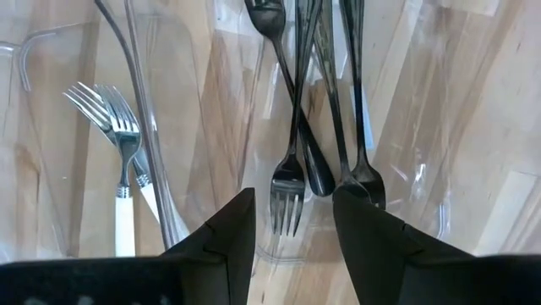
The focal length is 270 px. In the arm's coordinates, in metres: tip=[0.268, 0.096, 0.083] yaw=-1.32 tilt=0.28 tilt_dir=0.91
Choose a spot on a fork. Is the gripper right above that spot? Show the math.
Fork: at (288, 185)
Going straight down, the gripper lands at: (312, 161)
Offset right in the picture ≈ -0.016 m
Offset up in the picture ≈ -0.018 m
Picture right, in the arm's axes = (cos(yaw), sin(yaw)) = (cos(-1.32), sin(-1.32)) = (0.248, -0.969)
Picture up, in the arm's axes = (-sin(yaw), cos(yaw)) = (0.969, 0.248)
Move = offset right * picture right + offset up * picture up = -0.016 * (0.248, -0.969) + (-0.018) * (0.969, 0.248) = (-0.021, 0.011) m
Goal = tip + move = (0.268, 0.096) + (-0.021, 0.011) = (0.247, 0.107) m
Distance to move = sqrt((-0.021)^2 + 0.011^2) = 0.024 m
Lined up (within 0.02 m)? 0.024 >= 0.02, so no
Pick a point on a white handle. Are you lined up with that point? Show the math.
White handle: at (124, 227)
Going straight down, the gripper lands at: (312, 161)
Offset right in the picture ≈ -0.157 m
Offset up in the picture ≈ -0.063 m
Picture right, in the arm's axes = (cos(yaw), sin(yaw)) = (cos(-1.32), sin(-1.32)) = (0.248, -0.969)
Picture up, in the arm's axes = (-sin(yaw), cos(yaw)) = (0.969, 0.248)
Move = offset right * picture right + offset up * picture up = -0.157 * (0.248, -0.969) + (-0.063) * (0.969, 0.248) = (-0.100, 0.137) m
Goal = tip + move = (0.268, 0.096) + (-0.100, 0.137) = (0.168, 0.233) m
Distance to move = sqrt((-0.100)^2 + 0.137^2) = 0.170 m
Lined up (within 0.02 m)? 0.170 >= 0.02, so no
